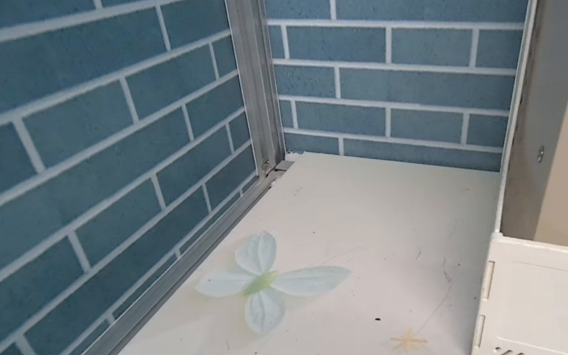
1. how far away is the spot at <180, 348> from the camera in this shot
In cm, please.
Its depth is about 29 centimetres.
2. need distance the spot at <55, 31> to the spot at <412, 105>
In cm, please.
I get 33 centimetres.
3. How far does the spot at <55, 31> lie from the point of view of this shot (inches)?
13 inches from the camera.
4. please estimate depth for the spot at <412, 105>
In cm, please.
That's 47 centimetres.
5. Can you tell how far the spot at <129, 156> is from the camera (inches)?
Somewhere near 15 inches.
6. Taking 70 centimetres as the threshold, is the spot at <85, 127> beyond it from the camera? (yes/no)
No.
